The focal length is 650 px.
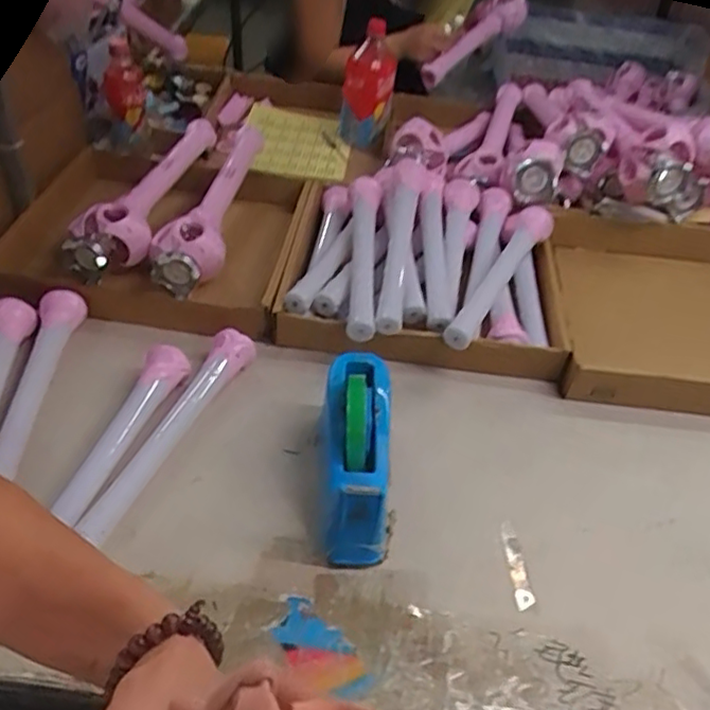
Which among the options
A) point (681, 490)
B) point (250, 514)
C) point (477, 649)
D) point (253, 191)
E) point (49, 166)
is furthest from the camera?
point (253, 191)

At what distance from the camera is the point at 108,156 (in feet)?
3.798

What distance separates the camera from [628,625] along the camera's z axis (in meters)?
0.612

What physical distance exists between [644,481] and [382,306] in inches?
14.94

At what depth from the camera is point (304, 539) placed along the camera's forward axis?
0.648 m

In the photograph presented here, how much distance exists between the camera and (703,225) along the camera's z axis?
1.096 metres

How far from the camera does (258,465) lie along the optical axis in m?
0.724

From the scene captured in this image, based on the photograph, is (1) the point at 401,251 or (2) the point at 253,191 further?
(2) the point at 253,191

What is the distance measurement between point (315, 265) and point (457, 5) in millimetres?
1053

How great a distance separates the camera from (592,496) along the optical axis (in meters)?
0.738

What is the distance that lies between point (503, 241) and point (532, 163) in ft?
0.412

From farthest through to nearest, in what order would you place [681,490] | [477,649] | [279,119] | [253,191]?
[279,119], [253,191], [681,490], [477,649]

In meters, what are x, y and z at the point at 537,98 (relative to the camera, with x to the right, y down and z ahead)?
(0.397, -0.559, 1.423)

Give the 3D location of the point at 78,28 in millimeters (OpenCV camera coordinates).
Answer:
(-405, -479, 959)

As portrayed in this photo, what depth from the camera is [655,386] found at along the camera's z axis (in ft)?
2.648

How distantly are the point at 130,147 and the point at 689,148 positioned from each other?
3.134ft

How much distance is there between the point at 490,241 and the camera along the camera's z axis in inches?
41.80

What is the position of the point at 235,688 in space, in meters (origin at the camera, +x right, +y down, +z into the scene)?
(-0.030, 0.084, 0.164)

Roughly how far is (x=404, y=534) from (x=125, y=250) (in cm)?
55.1

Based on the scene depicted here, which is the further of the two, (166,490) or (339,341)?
(339,341)

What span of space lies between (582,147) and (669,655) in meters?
0.800

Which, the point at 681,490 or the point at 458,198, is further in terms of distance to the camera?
the point at 458,198

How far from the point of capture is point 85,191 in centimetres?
110.2
